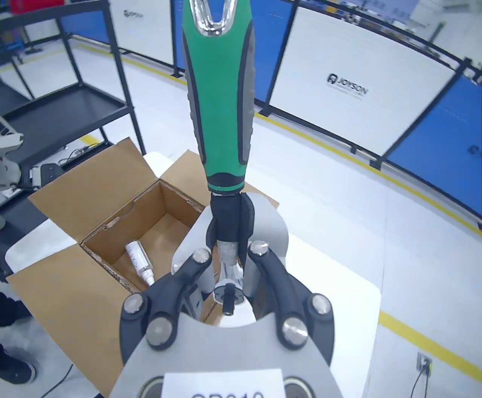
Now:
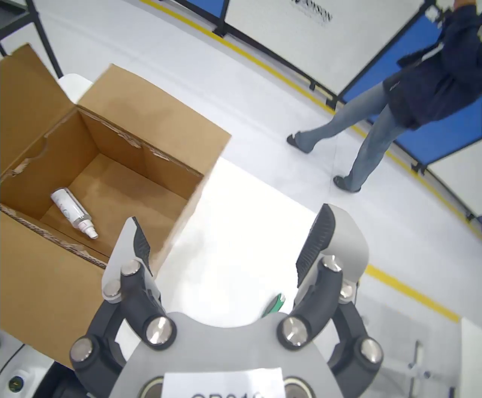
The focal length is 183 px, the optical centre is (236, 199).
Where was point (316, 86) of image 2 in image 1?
[357, 150]
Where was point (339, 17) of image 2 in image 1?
[373, 90]
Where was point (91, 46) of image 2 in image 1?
[166, 127]
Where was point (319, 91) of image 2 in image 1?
[361, 153]
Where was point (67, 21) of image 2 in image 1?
[151, 109]
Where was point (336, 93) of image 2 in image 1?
[380, 154]
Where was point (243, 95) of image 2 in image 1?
[285, 161]
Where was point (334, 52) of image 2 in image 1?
[373, 120]
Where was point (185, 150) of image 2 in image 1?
hidden
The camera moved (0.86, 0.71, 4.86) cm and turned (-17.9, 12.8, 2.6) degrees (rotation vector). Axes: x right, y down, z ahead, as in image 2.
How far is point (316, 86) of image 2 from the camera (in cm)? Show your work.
In image 1: (357, 150)
Lens distortion: too large to triangulate
Depth ~ 205.5 cm
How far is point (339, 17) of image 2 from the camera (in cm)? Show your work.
In image 1: (373, 90)
Lens distortion: too large to triangulate
Depth ~ 145.2 cm
